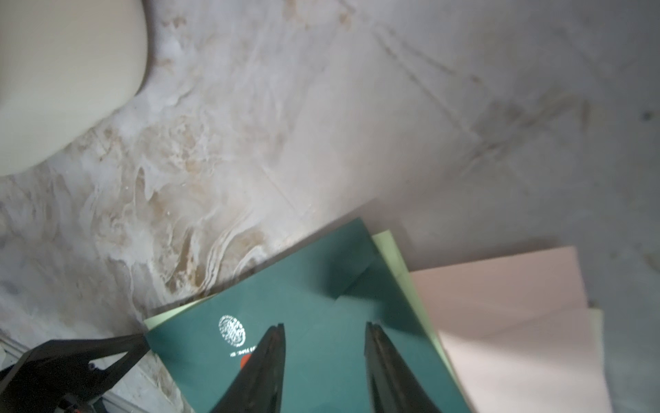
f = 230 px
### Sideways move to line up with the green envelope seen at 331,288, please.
0.1 in to the right.

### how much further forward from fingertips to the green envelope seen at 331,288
0.7 in.

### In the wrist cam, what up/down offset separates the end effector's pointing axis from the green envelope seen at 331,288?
0.2 in up.

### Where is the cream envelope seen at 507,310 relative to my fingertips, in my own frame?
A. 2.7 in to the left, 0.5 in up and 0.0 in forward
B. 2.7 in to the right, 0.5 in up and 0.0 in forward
B

